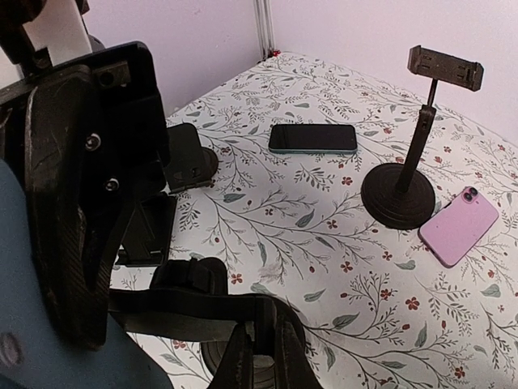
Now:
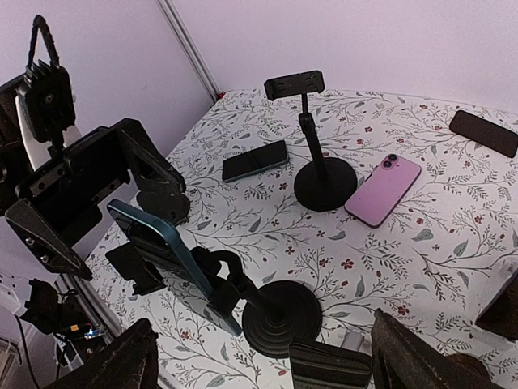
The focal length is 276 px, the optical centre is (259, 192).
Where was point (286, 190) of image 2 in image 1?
[350, 186]
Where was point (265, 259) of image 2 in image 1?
[312, 269]
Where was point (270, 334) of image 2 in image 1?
hidden
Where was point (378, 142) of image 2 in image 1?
[457, 167]
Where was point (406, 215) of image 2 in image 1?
[479, 263]
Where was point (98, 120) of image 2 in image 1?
[130, 30]
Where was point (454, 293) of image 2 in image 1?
[507, 364]
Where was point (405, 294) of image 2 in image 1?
[464, 354]
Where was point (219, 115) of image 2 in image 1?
[272, 73]
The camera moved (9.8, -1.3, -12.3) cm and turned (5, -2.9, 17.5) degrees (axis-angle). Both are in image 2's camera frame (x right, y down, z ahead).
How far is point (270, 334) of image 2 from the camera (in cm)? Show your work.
Match in image 1: hidden, so can't triangulate
Depth ≈ 33.3 cm
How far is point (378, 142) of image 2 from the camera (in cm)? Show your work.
Match in image 1: (457, 167)
Lens distortion: too large to triangulate
Depth ≈ 49.3 cm
